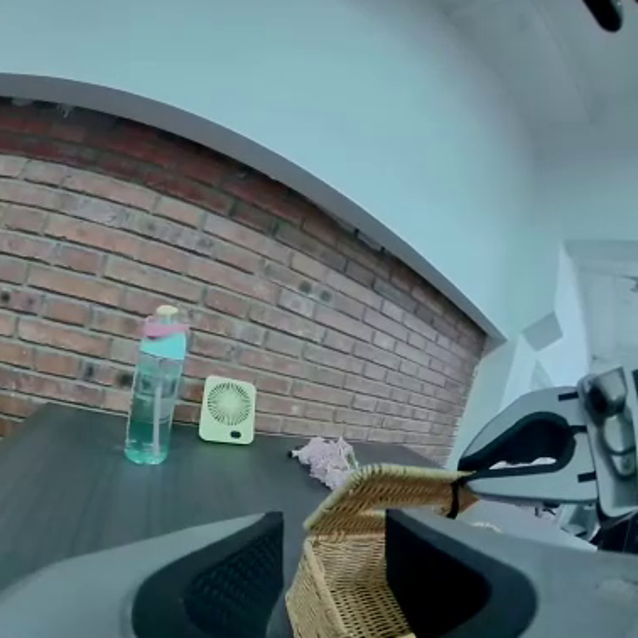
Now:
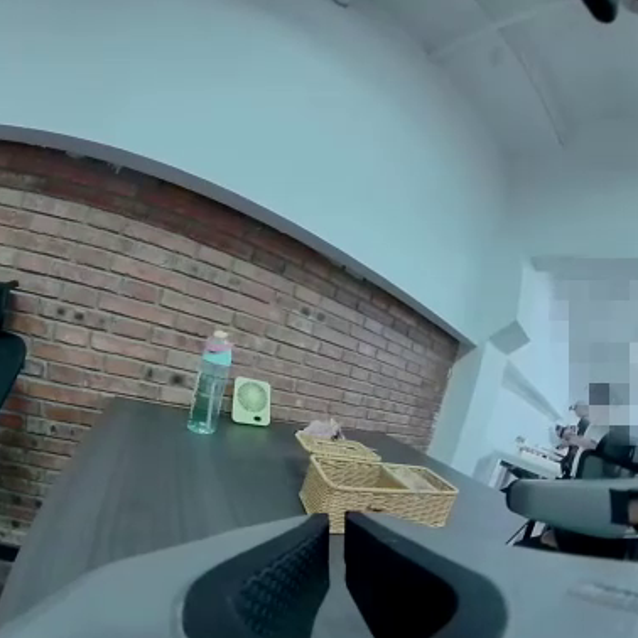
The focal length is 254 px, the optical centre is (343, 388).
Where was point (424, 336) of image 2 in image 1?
[450, 326]
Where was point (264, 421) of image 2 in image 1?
[245, 437]
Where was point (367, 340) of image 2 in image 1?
[384, 328]
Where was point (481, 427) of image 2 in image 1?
hidden
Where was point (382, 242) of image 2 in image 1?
[406, 201]
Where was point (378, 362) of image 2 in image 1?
[397, 356]
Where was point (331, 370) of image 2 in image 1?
[339, 367]
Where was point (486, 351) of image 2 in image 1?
[519, 347]
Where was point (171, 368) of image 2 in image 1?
[117, 364]
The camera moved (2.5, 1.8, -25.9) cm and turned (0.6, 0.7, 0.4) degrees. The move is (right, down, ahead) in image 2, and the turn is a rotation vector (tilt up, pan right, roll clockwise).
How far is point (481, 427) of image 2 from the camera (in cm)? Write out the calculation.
Same point in image 1: hidden, so can't triangulate
Depth by eye ≈ 169.0 cm
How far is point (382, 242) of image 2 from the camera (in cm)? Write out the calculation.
Same point in image 1: (406, 201)
Lens distortion: too large to triangulate
Depth by eye ≈ 93.9 cm
